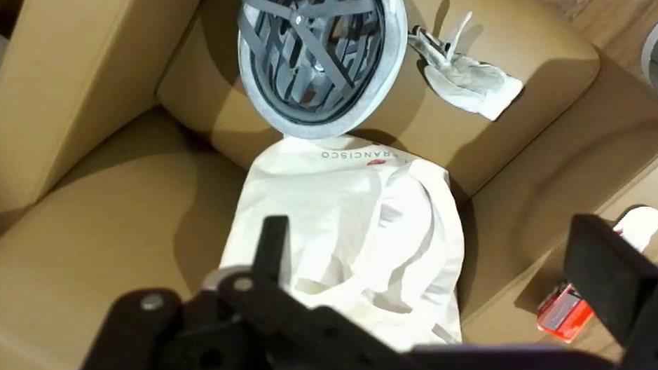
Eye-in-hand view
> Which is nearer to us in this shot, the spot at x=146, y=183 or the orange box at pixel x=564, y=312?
The orange box at pixel x=564, y=312.
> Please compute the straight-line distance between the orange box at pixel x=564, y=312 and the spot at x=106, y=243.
Roughly 59.2cm.
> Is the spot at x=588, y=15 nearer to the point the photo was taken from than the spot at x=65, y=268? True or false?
False.
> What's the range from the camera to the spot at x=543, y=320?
Roughly 64.2cm.
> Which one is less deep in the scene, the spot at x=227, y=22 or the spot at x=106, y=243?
The spot at x=106, y=243.
